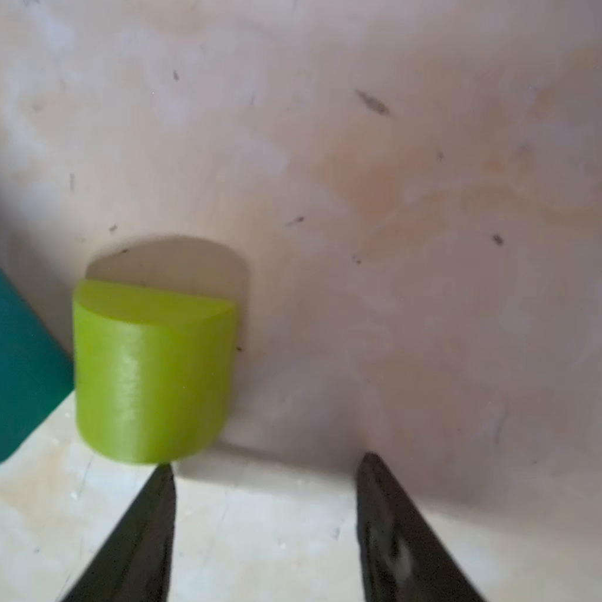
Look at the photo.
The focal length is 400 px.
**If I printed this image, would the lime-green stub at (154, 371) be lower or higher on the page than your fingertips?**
higher

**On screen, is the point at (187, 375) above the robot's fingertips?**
yes

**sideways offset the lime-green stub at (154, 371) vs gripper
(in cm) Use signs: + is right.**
-2.0

